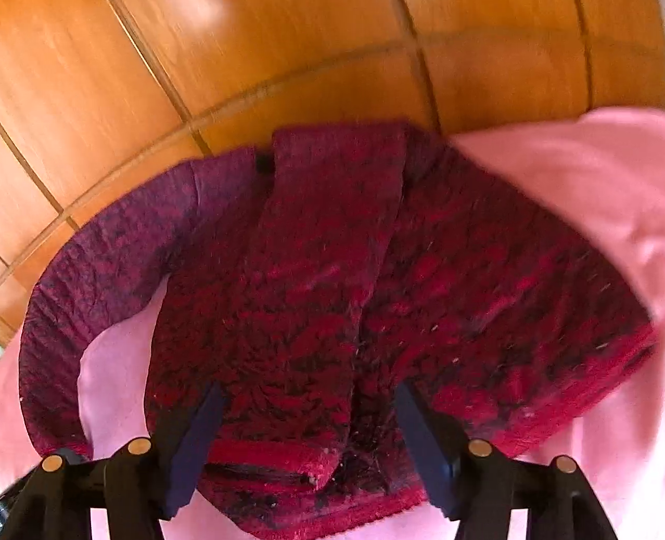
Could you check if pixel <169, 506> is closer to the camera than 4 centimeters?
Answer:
No.
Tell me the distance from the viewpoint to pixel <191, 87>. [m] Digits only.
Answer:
0.423
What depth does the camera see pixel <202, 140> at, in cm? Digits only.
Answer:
49.0
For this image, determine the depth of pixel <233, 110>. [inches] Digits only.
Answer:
18.2
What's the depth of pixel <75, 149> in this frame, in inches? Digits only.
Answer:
17.3
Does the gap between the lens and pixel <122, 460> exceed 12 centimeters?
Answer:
No.
